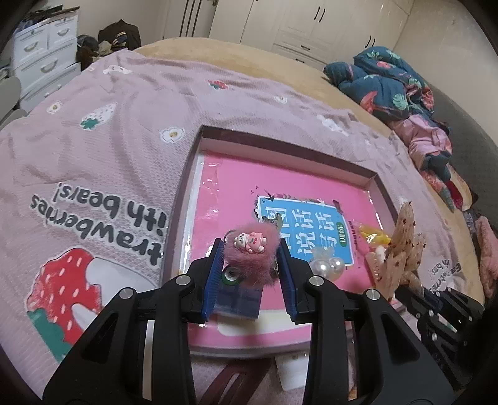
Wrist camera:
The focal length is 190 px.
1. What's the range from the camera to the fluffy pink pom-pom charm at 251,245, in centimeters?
9.9 cm
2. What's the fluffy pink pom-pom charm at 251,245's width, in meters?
0.028 m
